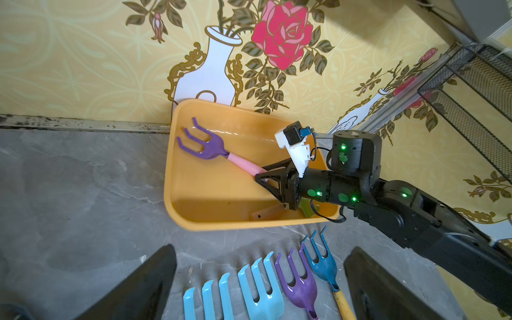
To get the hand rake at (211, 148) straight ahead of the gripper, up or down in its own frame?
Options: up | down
down
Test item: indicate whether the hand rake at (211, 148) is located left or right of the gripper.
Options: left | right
left
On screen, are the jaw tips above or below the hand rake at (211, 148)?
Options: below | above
below
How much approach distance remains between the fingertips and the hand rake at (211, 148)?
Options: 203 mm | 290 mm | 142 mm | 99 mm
290 mm
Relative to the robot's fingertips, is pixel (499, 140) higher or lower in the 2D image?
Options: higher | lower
higher
